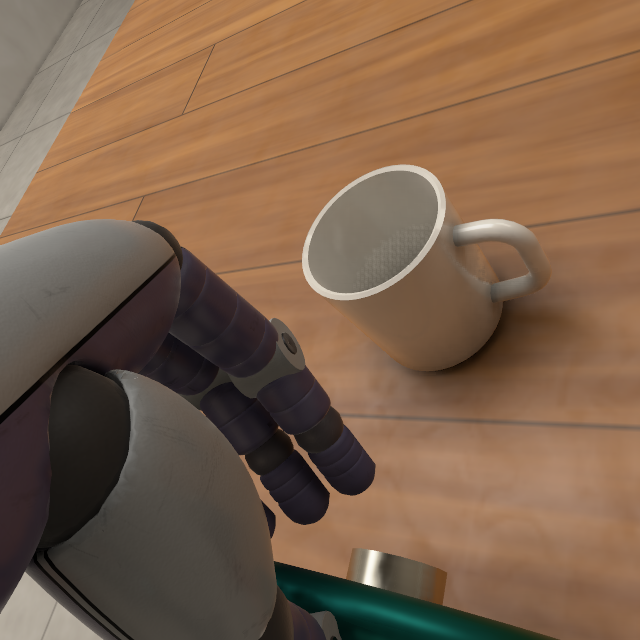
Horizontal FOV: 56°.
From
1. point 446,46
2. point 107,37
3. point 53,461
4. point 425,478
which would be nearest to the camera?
point 53,461

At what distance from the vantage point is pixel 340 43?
623 millimetres

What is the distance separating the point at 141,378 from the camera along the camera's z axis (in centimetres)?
8.9

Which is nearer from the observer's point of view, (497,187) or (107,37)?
(497,187)

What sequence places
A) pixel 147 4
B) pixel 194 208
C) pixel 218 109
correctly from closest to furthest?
1. pixel 194 208
2. pixel 218 109
3. pixel 147 4

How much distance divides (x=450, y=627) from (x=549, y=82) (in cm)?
39.5

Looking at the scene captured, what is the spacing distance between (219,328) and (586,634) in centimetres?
21.8

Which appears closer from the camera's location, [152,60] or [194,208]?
[194,208]

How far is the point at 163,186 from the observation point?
0.691 metres

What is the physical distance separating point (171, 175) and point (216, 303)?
0.588m

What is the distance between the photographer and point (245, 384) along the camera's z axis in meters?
0.169

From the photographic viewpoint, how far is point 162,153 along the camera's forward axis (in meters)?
0.737

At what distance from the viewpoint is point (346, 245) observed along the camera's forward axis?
0.364 metres

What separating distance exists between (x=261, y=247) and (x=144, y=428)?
45.1cm

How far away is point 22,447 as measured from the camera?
6.7 centimetres

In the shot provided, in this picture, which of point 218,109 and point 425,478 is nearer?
point 425,478

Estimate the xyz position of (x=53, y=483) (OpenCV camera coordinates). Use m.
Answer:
(-0.033, 0.020, 0.074)

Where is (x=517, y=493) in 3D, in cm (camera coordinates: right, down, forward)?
(9.8, 8.6, 30.0)

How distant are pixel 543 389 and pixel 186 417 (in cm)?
27.0

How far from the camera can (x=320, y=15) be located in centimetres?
68.0

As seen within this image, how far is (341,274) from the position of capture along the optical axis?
362mm

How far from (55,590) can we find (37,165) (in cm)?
398.8

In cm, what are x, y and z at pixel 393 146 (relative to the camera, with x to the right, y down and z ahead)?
(6.0, -14.1, 49.1)
